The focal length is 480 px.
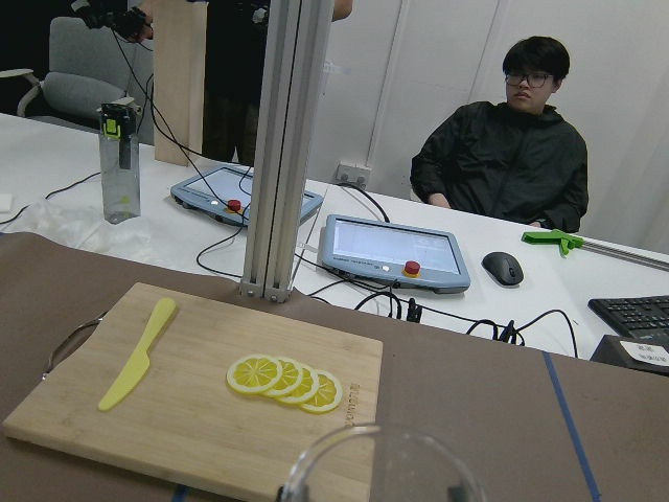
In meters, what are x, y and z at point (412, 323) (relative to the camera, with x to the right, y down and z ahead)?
(0.108, 0.105, 0.684)

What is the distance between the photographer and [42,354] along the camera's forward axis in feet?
1.709

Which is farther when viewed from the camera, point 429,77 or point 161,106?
point 429,77

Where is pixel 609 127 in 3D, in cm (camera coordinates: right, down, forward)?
(135.6, -60.5, 238.7)

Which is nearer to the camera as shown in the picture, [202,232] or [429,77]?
[202,232]

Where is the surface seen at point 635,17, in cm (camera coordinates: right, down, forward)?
(133.6, -103.7, 214.5)

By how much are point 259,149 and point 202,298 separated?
20.9 cm

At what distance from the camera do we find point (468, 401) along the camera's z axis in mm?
574

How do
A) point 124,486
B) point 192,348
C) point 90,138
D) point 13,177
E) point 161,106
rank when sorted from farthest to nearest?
point 90,138 > point 161,106 > point 13,177 > point 192,348 > point 124,486

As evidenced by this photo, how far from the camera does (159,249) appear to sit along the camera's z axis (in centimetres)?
93.1

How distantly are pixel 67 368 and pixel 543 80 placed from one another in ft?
5.254

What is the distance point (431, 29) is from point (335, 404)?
2175 millimetres

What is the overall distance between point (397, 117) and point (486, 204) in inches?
41.34

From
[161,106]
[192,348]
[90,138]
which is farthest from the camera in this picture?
[90,138]

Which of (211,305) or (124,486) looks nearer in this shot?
(124,486)

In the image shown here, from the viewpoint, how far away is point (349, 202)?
4.156 ft

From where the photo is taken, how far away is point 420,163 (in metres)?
1.771

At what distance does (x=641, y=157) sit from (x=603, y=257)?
1.528 meters

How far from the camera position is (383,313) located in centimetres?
85.7

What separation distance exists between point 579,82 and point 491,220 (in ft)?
4.689

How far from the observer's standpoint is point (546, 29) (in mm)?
2215

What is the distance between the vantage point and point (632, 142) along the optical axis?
240.2 centimetres

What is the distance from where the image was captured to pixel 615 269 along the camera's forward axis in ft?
3.915
